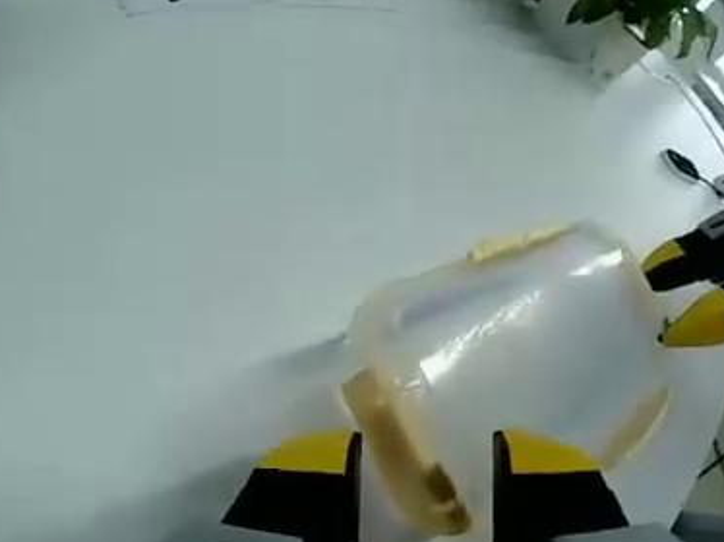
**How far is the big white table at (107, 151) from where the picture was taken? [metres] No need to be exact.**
0.20 metres

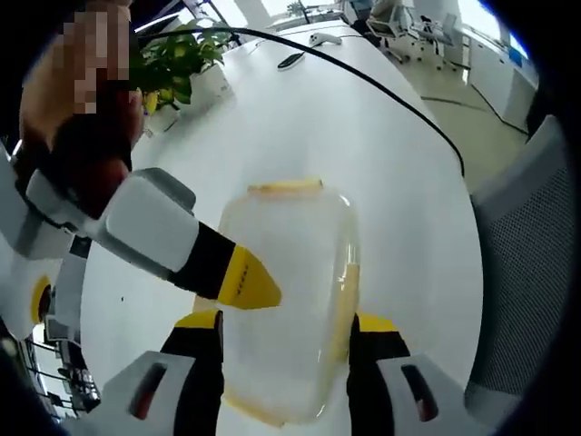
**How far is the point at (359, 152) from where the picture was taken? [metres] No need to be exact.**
0.23 metres

